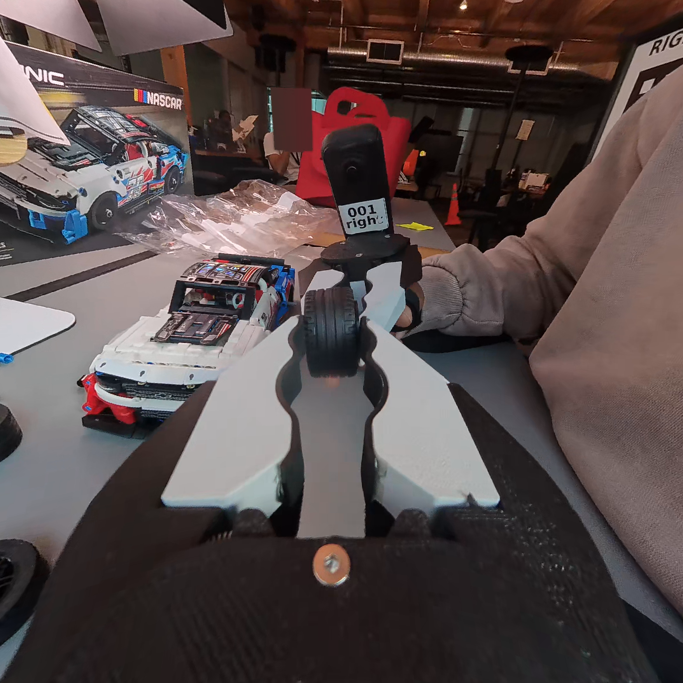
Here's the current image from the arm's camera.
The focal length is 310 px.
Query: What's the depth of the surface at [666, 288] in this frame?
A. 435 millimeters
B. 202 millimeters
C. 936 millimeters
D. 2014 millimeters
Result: B.
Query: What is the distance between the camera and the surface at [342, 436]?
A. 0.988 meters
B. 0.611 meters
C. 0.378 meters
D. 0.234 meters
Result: D.
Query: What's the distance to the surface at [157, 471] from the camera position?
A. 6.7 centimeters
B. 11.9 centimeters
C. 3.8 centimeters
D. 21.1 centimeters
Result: A.
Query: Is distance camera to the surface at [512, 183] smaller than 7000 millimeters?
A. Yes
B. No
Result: A.
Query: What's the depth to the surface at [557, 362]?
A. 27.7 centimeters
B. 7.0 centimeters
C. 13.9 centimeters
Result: A.
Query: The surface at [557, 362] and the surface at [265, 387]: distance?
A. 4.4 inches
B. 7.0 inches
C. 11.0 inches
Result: C.
